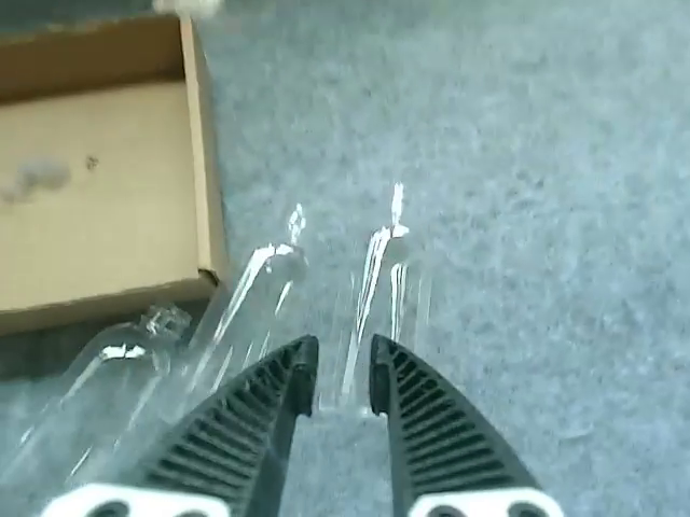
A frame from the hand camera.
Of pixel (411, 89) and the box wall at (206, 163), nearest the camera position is the box wall at (206, 163).
